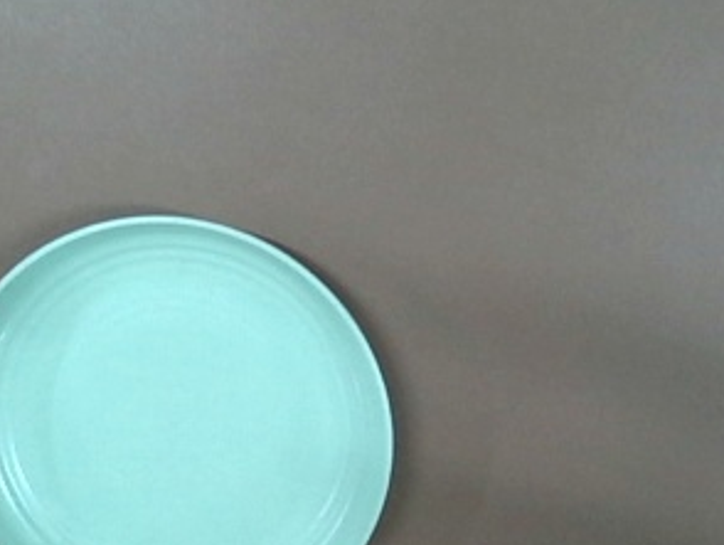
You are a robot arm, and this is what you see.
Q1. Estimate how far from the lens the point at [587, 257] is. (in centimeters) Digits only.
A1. 42.9

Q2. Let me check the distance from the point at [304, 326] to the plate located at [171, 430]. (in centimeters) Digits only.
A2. 8.0

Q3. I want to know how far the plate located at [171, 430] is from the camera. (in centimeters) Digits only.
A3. 43.6

